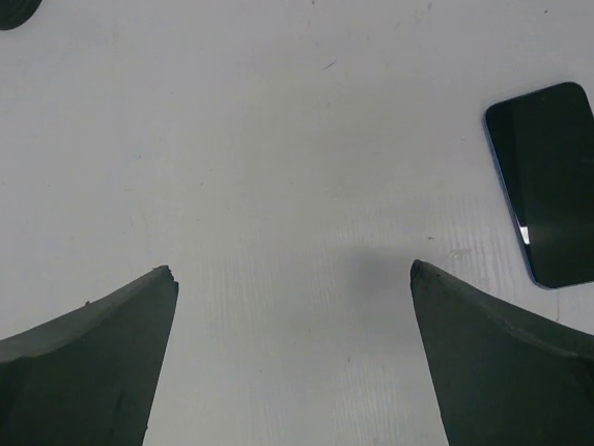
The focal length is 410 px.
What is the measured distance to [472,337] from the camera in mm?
98

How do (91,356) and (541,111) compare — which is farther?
(541,111)

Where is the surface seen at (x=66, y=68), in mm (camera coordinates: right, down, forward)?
(-252, -168, 438)

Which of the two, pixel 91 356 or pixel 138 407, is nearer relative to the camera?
pixel 91 356

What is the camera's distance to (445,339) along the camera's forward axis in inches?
4.54

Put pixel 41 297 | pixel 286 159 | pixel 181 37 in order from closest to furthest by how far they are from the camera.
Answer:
pixel 286 159 → pixel 181 37 → pixel 41 297

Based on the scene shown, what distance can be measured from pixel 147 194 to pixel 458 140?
0.288 m

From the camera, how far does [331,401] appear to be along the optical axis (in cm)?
33.2

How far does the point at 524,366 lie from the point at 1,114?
564 millimetres

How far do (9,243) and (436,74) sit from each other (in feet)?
1.541

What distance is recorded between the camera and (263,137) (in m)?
0.366

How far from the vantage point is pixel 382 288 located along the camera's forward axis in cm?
32.7

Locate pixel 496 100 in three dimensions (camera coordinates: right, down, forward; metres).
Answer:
(0.155, -0.096, 0.313)

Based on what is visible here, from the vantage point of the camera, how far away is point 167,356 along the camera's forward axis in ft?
1.237

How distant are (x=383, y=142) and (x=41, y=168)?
14.37 inches

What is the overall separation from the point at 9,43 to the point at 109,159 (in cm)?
20.8

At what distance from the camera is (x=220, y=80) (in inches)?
15.07

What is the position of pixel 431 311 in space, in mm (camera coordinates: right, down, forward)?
(42, 28, 127)

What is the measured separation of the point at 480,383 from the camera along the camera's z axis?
0.094 meters

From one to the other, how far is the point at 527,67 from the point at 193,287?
333mm

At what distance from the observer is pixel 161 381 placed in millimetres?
377

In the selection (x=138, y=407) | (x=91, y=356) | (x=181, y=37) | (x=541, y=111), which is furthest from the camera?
(x=181, y=37)

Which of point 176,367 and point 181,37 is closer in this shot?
point 176,367
